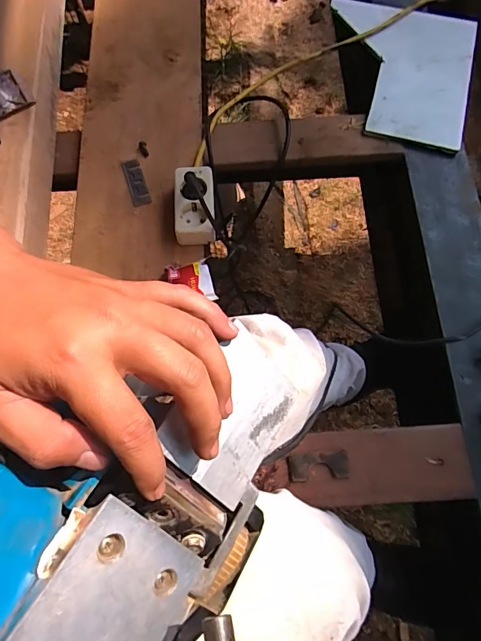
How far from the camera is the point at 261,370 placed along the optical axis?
0.260m

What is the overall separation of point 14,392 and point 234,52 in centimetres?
236.7

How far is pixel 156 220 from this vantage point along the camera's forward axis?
2.029 feet

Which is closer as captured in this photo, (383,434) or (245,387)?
(245,387)

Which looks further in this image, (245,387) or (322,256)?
(322,256)

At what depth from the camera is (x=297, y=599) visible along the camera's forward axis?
0.923 ft

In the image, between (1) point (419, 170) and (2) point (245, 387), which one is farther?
(1) point (419, 170)

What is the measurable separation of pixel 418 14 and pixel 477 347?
0.625m

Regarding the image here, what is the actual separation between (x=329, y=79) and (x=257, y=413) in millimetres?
2246

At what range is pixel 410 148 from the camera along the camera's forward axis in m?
0.682

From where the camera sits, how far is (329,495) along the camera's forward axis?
0.516 m

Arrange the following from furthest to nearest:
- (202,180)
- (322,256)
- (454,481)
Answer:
(322,256) > (202,180) > (454,481)

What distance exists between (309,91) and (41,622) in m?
2.325

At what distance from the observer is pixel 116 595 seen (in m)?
0.196

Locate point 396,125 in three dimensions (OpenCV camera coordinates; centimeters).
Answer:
(25.9, -32.5, 69.1)

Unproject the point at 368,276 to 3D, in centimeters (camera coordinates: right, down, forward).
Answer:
(51.8, -17.8, 167.6)

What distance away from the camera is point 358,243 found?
1.741 m

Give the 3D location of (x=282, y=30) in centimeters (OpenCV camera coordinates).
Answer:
(22.8, -157.3, 223.4)

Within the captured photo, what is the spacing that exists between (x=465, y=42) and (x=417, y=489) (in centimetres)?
76.0

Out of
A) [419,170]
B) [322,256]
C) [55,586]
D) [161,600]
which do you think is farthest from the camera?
[322,256]

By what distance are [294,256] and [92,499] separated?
61.48 inches

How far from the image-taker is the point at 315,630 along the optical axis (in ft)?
0.899

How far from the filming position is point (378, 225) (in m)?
0.779
